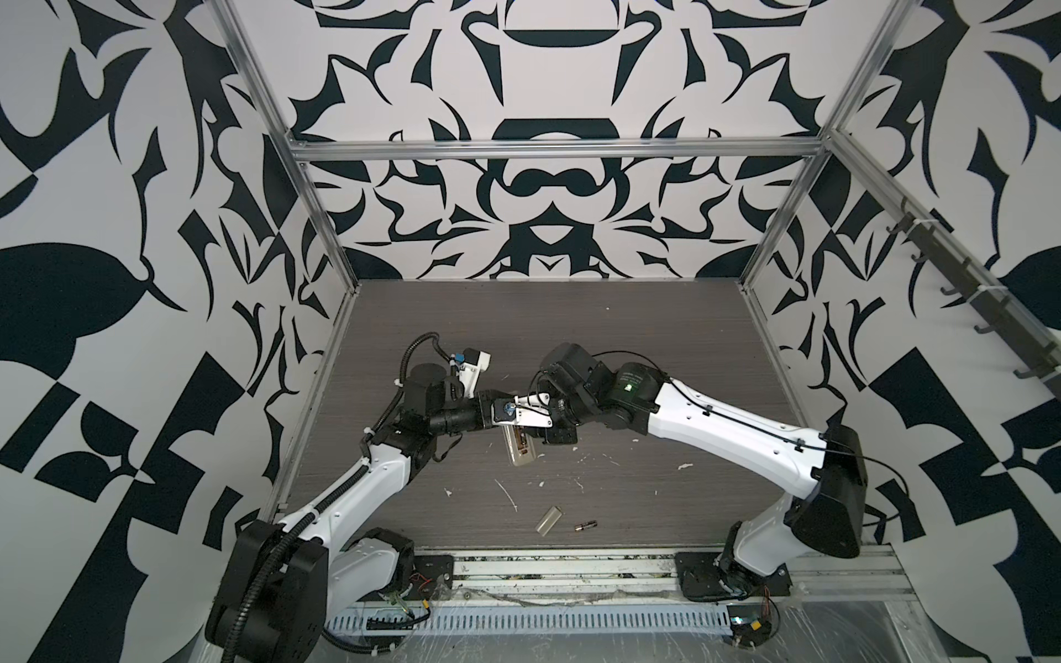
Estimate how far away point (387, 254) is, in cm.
119.7
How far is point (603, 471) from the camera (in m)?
0.89
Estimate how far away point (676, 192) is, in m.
1.05
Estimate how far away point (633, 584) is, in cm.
74.9
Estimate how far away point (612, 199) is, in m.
1.07
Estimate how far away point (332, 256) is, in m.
1.17
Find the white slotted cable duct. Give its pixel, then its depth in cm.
(379, 617), 73.8 cm
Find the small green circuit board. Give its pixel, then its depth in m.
(749, 625), 0.714 m
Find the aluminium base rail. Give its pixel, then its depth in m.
(514, 575), 0.765 m
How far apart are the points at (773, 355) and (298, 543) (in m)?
1.13
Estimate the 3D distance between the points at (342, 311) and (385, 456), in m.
0.78
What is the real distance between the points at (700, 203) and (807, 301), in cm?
35.5
